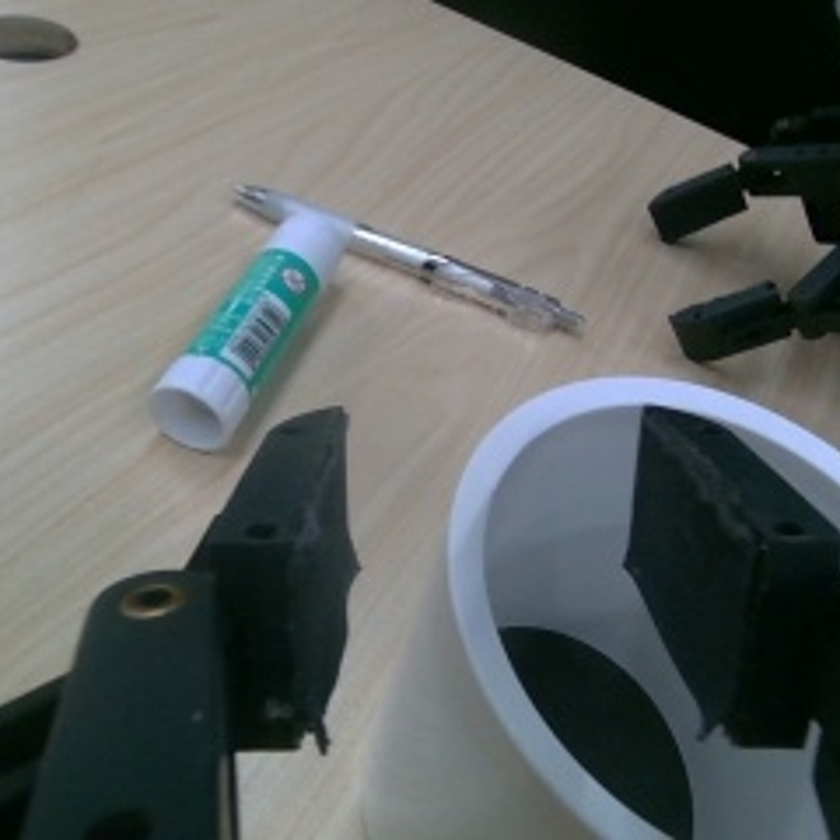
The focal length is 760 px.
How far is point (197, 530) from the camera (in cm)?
20.8
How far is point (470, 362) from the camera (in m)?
0.276
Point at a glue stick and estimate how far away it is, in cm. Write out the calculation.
Position in the image: (204, 390)
Endpoints: (221, 305), (285, 347)
Apparent span = sqrt((285 - 221)^2 + (347 - 305)^2) = 77 px
True span: about 2.3 cm
Distance from the camera = focal length * true span / apparent span = 760 * 2.3 / 77 = 22.7 cm
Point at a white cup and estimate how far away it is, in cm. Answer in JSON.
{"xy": [474, 775], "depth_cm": 10.5}
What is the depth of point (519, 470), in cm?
12.8
